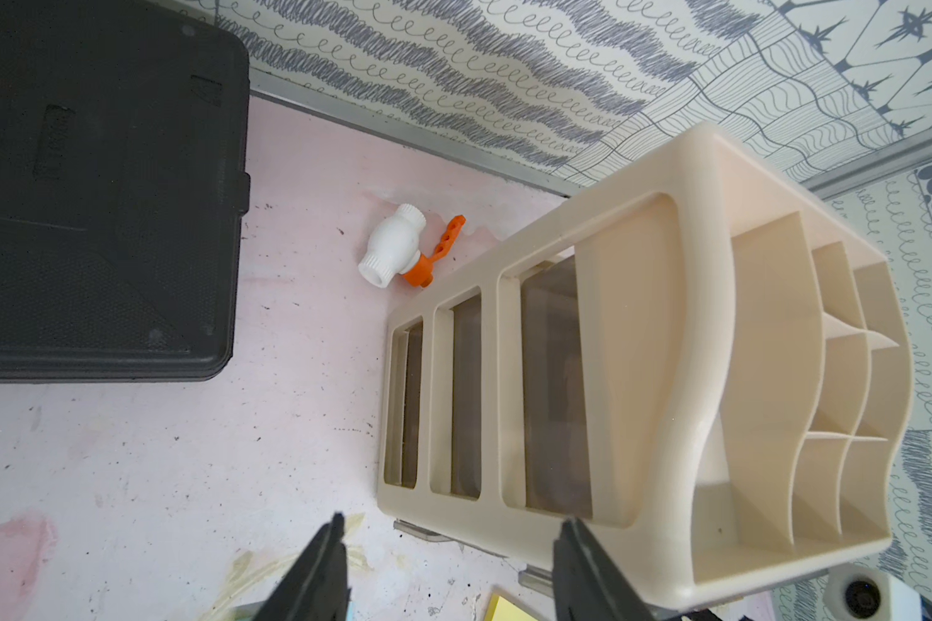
the drawer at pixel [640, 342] offset from the fingertips along pointing direction - 7.9 centimeters
fingertip line-up move for the drawer - 7.3 centimeters to the right, 0.1 centimeters up
